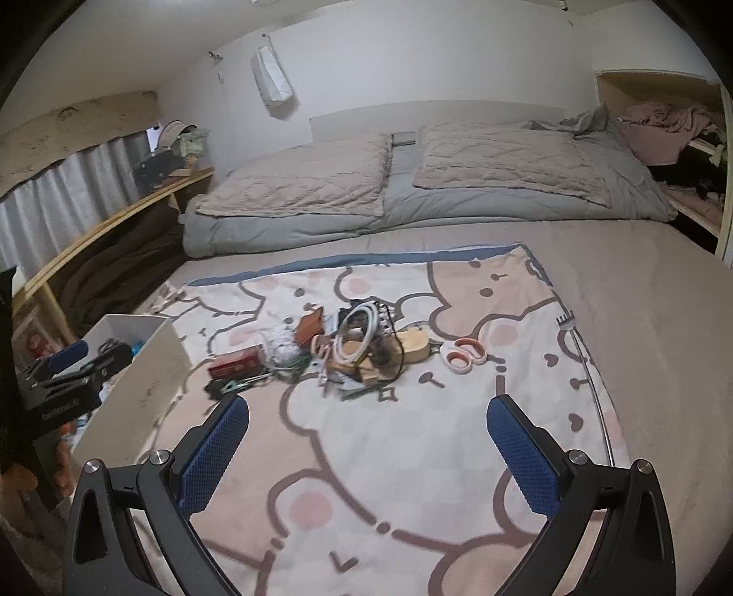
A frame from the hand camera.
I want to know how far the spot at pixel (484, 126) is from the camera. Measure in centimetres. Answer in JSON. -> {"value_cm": 80.5}
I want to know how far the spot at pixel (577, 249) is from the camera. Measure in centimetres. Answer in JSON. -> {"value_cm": 54.7}
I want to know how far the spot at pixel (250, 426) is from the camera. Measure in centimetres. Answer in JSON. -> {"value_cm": 32.9}
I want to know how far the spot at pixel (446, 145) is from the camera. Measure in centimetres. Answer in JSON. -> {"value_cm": 78.6}
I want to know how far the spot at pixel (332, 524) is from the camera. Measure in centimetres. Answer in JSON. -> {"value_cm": 21.7}
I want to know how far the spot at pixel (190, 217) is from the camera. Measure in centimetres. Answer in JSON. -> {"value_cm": 84.6}
